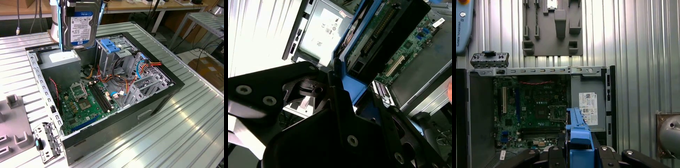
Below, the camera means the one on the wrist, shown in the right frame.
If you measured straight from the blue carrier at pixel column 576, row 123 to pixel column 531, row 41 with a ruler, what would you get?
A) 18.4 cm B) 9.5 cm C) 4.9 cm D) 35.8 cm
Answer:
D
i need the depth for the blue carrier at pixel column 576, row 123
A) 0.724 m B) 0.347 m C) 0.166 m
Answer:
C
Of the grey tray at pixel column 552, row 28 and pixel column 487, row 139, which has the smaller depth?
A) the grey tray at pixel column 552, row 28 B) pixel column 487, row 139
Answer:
B
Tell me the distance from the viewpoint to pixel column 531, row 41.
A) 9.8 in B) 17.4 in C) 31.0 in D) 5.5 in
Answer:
B
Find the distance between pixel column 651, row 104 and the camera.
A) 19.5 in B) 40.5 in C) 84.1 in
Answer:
A
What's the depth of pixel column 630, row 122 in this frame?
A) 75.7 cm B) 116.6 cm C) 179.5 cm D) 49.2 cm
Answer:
D
